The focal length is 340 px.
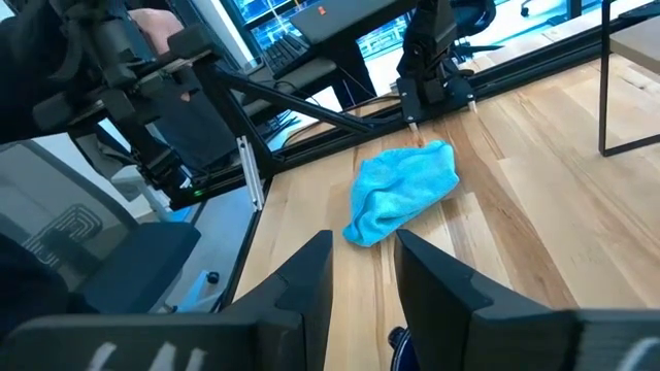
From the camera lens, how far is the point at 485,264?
14.02 inches

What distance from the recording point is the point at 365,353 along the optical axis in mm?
339

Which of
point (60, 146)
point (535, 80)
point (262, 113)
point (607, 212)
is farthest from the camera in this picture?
point (60, 146)

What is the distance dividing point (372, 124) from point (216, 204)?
2.269m

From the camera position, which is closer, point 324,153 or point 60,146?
point 324,153

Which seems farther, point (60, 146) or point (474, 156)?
point (60, 146)

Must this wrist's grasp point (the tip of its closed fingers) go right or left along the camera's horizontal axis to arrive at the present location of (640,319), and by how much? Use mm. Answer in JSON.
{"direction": "right", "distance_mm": 22}

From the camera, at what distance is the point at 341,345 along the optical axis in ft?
1.172

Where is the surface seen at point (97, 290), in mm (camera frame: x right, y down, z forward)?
(-950, 414, 1319)

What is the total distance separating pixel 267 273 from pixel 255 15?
3.593m

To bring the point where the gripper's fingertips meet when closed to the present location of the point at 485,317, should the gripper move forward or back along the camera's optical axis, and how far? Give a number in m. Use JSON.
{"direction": "back", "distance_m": 0.053}

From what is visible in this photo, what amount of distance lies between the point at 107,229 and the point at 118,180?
24.1 centimetres

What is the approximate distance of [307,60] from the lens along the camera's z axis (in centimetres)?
105.9

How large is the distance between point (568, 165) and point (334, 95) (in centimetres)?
74.5

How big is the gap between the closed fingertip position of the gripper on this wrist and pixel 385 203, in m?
0.332

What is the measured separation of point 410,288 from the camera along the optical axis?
0.088m

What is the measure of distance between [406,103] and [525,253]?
14.94 inches

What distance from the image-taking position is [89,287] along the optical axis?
4.471ft

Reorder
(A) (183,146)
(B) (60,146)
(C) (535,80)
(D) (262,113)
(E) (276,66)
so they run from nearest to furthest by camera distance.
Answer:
(C) (535,80) < (D) (262,113) < (E) (276,66) < (B) (60,146) < (A) (183,146)

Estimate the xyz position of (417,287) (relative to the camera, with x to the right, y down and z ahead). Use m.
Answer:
(0.020, 0.025, 0.084)

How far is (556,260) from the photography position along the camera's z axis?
1.071 ft

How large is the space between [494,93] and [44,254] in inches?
66.24

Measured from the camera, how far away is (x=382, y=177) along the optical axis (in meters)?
0.483

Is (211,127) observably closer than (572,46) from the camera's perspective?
No

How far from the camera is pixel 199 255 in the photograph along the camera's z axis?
218.7 centimetres

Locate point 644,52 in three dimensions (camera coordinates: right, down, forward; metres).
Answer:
(0.257, -0.112, 0.277)

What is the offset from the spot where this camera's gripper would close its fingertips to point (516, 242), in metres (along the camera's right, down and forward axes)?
(0.184, 0.042, 0.250)
